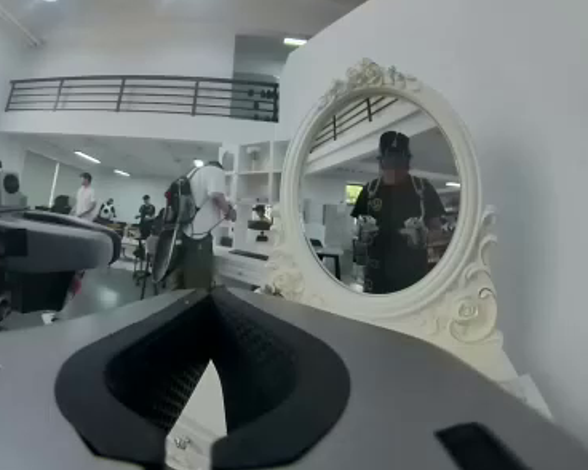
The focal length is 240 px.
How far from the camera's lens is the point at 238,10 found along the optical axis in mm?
3223

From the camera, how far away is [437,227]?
67.6 cm

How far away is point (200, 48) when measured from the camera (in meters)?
3.408

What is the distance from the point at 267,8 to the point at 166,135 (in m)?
3.177

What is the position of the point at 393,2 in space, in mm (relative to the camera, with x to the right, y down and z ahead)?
(677, -1225, 995)

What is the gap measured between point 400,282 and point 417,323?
0.389ft

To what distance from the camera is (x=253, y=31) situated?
3.786 meters

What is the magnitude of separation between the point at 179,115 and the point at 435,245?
407.8 cm

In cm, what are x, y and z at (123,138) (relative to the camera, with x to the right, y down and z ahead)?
(-280.5, -151.7, 314.1)

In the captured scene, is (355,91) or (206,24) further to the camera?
(206,24)

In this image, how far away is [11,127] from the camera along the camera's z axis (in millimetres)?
2174

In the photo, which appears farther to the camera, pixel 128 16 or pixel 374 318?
pixel 128 16

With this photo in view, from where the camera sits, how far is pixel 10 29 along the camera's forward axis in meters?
1.367

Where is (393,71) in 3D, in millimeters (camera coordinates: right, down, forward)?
(318, -443, 607)

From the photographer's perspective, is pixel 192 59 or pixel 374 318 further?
pixel 192 59

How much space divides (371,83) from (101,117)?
173.05 inches

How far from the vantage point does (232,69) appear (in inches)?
144.50

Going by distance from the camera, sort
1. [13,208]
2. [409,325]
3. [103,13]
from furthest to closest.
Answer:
1. [103,13]
2. [409,325]
3. [13,208]

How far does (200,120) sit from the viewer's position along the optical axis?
3.528 meters

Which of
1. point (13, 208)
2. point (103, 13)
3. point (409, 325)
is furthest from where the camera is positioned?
point (103, 13)

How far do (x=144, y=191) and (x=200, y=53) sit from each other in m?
3.277

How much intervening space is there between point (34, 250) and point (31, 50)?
6.416 metres

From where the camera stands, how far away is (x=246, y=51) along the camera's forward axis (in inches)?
149.98
